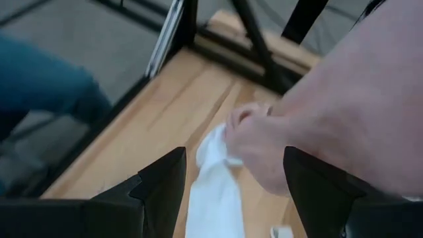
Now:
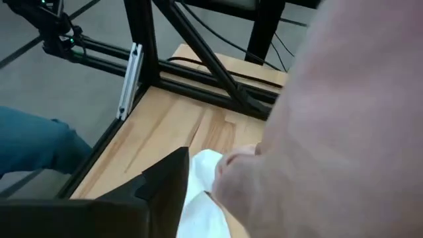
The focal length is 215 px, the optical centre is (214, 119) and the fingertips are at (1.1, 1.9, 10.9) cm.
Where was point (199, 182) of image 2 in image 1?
[220, 151]
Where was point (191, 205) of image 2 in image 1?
[208, 171]
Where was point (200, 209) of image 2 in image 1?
[216, 177]
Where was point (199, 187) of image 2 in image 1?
[219, 155]
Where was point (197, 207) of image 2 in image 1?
[214, 174]
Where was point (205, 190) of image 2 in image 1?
[224, 158]
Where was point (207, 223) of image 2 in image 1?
[220, 190]
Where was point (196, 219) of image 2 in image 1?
[211, 185]
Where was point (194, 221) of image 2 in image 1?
[209, 186]
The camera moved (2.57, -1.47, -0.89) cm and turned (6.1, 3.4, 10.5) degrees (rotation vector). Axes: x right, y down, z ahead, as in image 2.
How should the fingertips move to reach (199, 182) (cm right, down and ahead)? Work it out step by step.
Same point in image 1: (220, 151)
Lens distortion: small
With the camera's turn undone = (220, 151) rotated by (-6.1, -3.4, -10.5) degrees = (215, 174)
Parallax in x = 215 − 199 = 16 px
Pixels from centre = 215 − 214 = 1 px
Depth = (focal length × move right − pixels from centre × move ahead) / parallax = (215 × 2.57 − 1 × (-0.89)) / 16 = (552.55 − (-0.89)) / 16 = 553.44 / 16 = 34.6 cm
Right of the camera = (x − centre x) × depth / focal length = (199 − 214) × 34.6 / 215 = -2.4 cm
Down from the camera = (y − centre y) × depth / focal length = (182 − 119) × 34.6 / 215 = 10.1 cm
Offset = (right, down, depth) − fingertips = (-2.4, 10.1, 34.6) − (1.1, 1.9, 10.9) = (-3.5, 8.2, 23.7) cm
Between the fingers? no
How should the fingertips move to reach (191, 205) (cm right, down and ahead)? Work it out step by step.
Same point in image 1: (208, 171)
Lens distortion: small
With the camera's turn undone = (208, 171) rotated by (-6.1, -3.4, -10.5) degrees = (207, 197)
Parallax in x = 207 − 191 = 16 px
Pixels from centre = 207 − 214 = -7 px
Depth = (focal length × move right − pixels from centre × move ahead) / parallax = (215 × 2.57 − (-7) × (-0.89)) / 16 = (552.55 − 6.23) / 16 = 546.32 / 16 = 34.1 cm
Right of the camera = (x − centre x) × depth / focal length = (191 − 214) × 34.1 / 215 = -3.6 cm
Down from the camera = (y − centre y) × depth / focal length = (205 − 119) × 34.1 / 215 = 13.6 cm
Offset = (right, down, depth) − fingertips = (-3.6, 13.6, 34.1) − (1.1, 1.9, 10.9) = (-4.7, 11.7, 23.2) cm
Between the fingers? no
